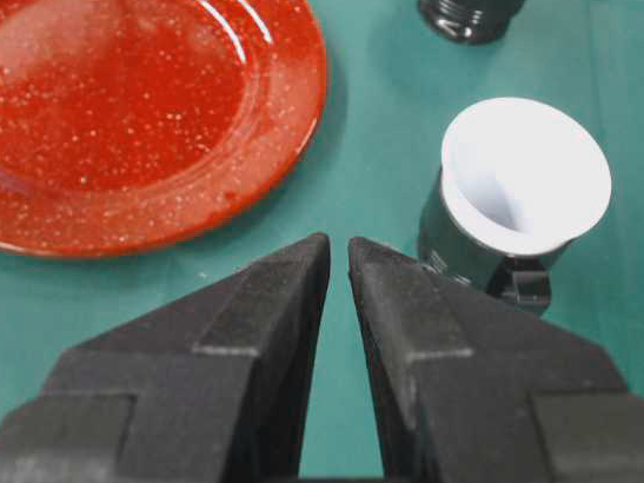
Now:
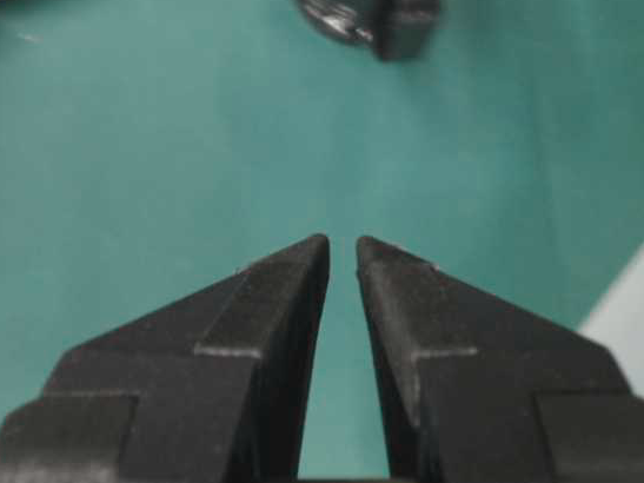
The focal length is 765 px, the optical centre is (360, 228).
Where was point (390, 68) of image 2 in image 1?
hidden
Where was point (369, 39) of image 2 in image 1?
hidden
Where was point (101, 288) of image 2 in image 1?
out of view
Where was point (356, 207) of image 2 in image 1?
hidden
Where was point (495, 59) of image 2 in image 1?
[589, 330]
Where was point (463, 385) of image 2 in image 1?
on the gripper
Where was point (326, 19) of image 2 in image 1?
hidden
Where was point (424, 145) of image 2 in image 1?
hidden
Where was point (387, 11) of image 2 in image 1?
[500, 287]
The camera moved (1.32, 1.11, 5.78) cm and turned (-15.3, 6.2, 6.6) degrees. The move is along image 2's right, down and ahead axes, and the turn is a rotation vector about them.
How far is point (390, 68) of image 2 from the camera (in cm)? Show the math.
Match in image 1: hidden, so can't triangulate
Depth ≈ 34.9 cm
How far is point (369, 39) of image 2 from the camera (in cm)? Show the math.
Match in image 1: hidden, so can't triangulate
Depth ≈ 33.9 cm
